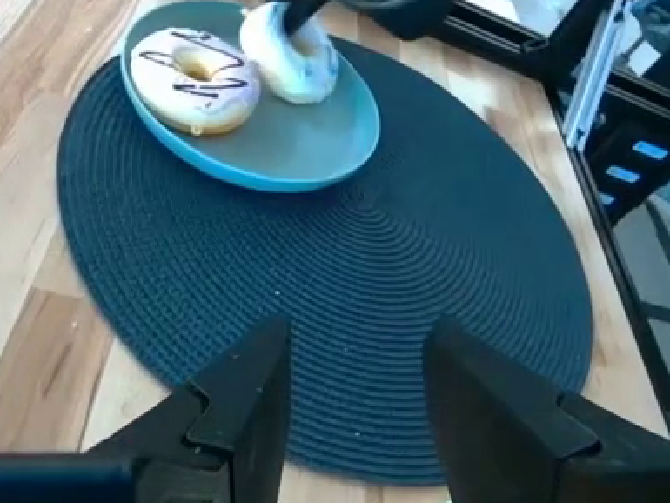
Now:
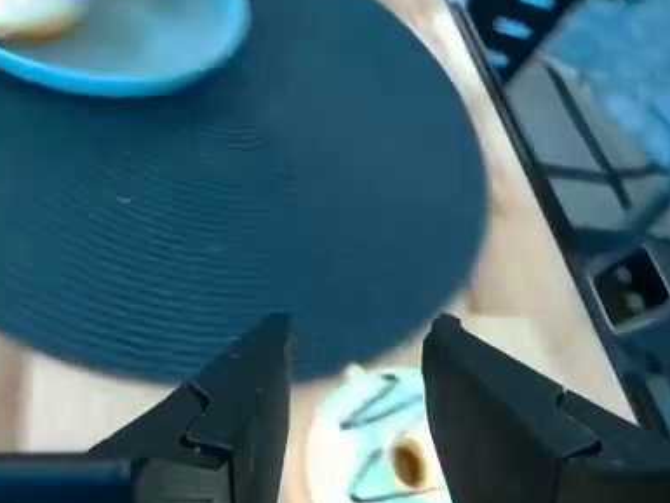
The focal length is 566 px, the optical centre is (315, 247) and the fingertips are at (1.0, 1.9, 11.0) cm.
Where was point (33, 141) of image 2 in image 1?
[205, 224]
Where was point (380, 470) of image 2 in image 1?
out of view
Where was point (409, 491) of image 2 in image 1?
out of view
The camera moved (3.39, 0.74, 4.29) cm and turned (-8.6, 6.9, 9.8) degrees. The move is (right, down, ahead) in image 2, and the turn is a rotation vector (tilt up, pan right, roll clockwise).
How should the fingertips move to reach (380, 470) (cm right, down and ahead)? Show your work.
In image 1: out of view, so can't triangulate
Depth by eye ≈ 21.9 cm
Right of the camera = (x - centre x) · depth / focal length = (380 - 315) · 21.9 / 566 = 2.5 cm
Down from the camera = (y - centre y) · depth / focal length = (470 - 247) · 21.9 / 566 = 8.6 cm
From the fingertips = (right, down, depth) - fingertips = (2.5, 8.6, 21.9) - (1.0, 1.9, 11.0) = (1.5, 6.7, 10.9) cm
Between the fingers? no
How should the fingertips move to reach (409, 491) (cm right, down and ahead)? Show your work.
In image 1: out of view, so can't triangulate
Depth by eye ≈ 21.9 cm
Right of the camera = (x - centre x) · depth / focal length = (409 - 315) · 21.9 / 566 = 3.6 cm
Down from the camera = (y - centre y) · depth / focal length = (491 - 247) · 21.9 / 566 = 9.4 cm
From the fingertips = (right, down, depth) - fingertips = (3.6, 9.4, 21.9) - (1.0, 1.9, 11.0) = (2.6, 7.5, 10.9) cm
Between the fingers? no
